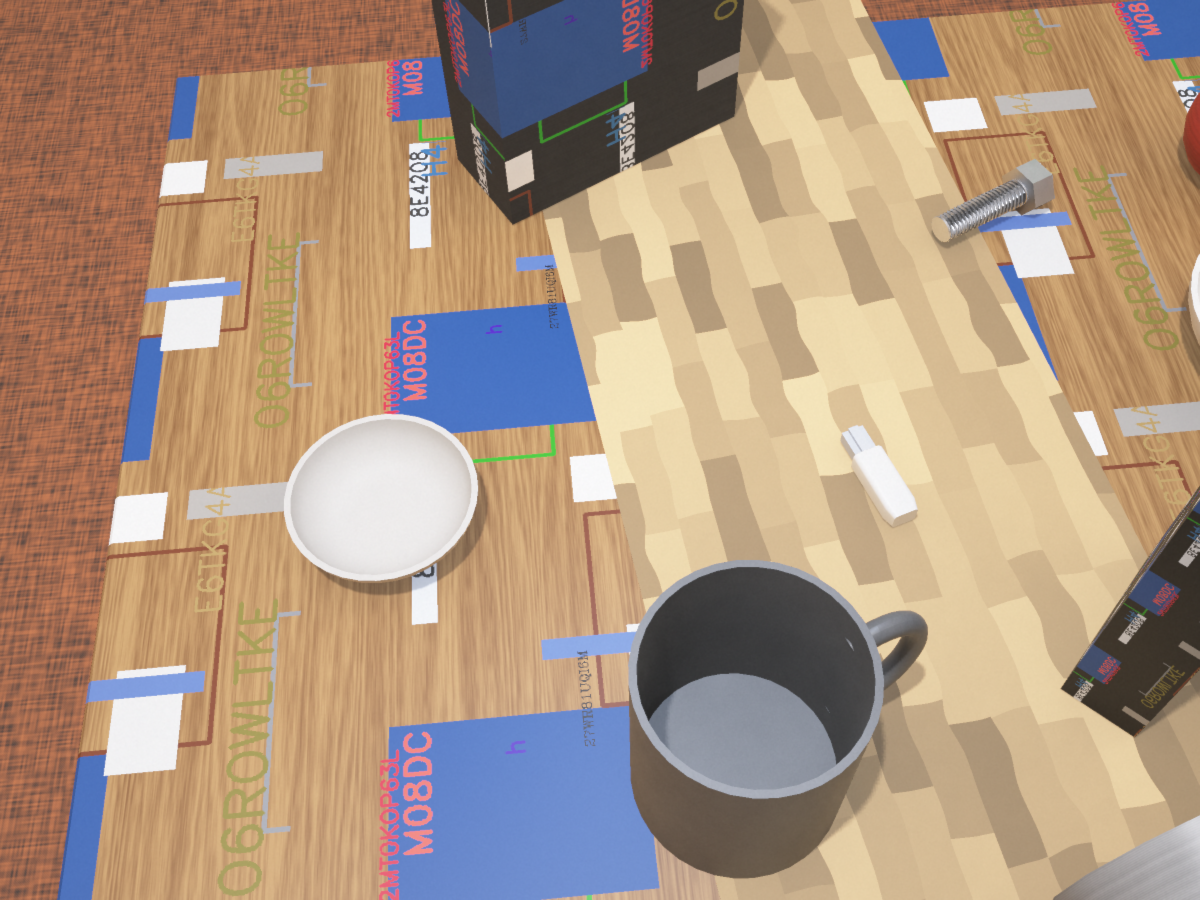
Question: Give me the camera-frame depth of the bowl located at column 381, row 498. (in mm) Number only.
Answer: 611

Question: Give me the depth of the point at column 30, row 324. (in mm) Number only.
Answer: 1468

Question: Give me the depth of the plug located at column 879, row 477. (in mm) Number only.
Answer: 600

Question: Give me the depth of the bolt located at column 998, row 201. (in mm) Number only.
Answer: 689

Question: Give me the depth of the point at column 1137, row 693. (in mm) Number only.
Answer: 514

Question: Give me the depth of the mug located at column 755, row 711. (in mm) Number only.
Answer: 546

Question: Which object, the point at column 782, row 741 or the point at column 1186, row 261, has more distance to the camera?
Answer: point at column 1186, row 261

